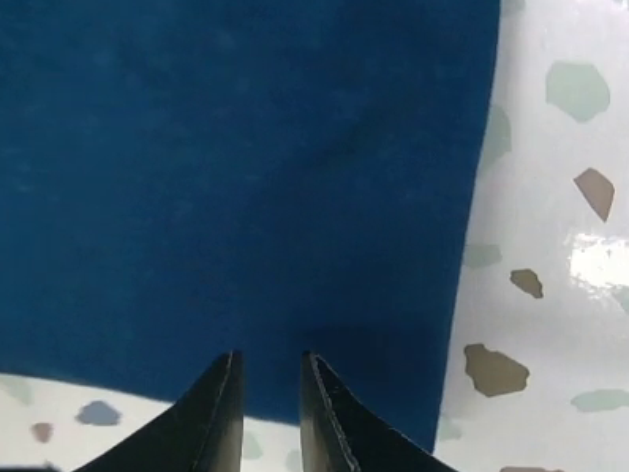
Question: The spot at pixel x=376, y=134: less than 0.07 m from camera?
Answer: no

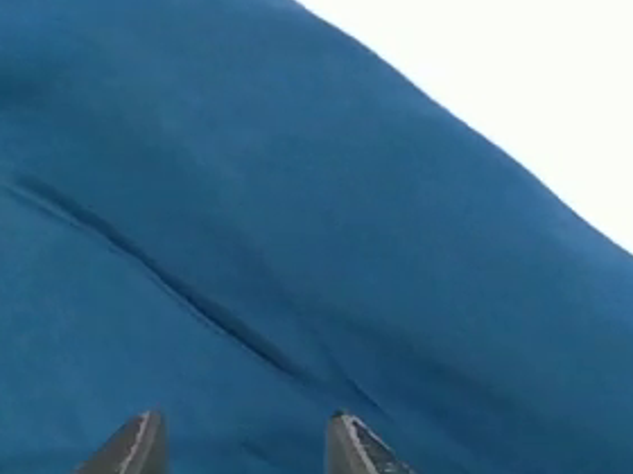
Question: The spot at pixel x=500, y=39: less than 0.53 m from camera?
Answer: yes

